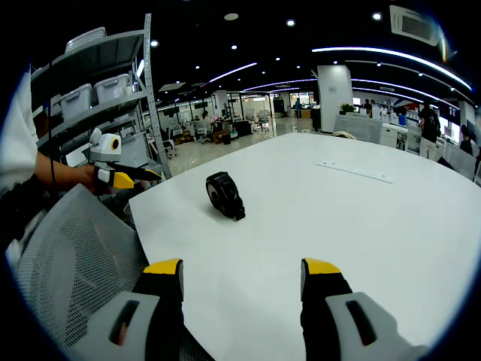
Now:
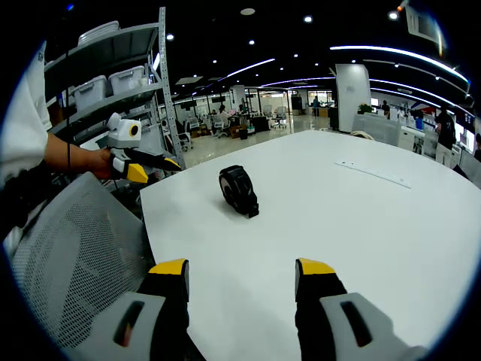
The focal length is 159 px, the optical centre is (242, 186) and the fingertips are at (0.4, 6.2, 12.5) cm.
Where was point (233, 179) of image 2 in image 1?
[219, 185]
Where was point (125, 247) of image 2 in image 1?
[119, 256]
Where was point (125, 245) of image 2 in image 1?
[120, 255]
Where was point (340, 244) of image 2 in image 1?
[327, 241]
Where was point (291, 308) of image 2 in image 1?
[296, 308]
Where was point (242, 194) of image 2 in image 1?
[228, 198]
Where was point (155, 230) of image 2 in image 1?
[147, 238]
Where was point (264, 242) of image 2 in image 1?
[252, 243]
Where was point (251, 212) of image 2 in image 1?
[238, 215]
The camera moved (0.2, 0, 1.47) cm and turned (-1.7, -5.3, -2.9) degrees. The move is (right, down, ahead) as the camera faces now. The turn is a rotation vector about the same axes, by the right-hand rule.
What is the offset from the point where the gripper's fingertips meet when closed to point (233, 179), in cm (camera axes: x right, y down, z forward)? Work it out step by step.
Same point in image 1: (219, 185)
Lens distortion: small
Corrected for the turn = (219, 185) rotated by (1.7, 5.3, 2.9) degrees = (234, 180)
Shift in x = 234 - 233 = 1 px, too small to triangulate
Estimated depth ≈ 30.0 cm
Right of the camera = (x - centre x) * depth / focal length = (233 - 242) * 30.0 / 159 = -1.7 cm
Down from the camera = (y - centre y) * depth / focal length = (179 - 186) * 30.0 / 159 = -1.3 cm
Offset = (right, down, depth) - fingertips = (-1.7, -1.3, 30.0) - (0.4, 6.2, 12.5) = (-2.1, -7.5, 17.5) cm
Between the fingers? no
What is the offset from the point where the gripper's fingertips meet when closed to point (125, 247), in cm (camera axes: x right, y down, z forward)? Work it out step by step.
Same point in image 1: (119, 256)
Lens distortion: too large to triangulate
Estimated depth ≈ 21.1 cm
Right of the camera ≈ -21.0 cm
Down from the camera ≈ 10.9 cm
Offset = (right, down, depth) - fingertips = (-21.0, 10.9, 21.1) - (0.4, 6.2, 12.5) = (-21.4, 4.7, 8.6) cm
Between the fingers? no
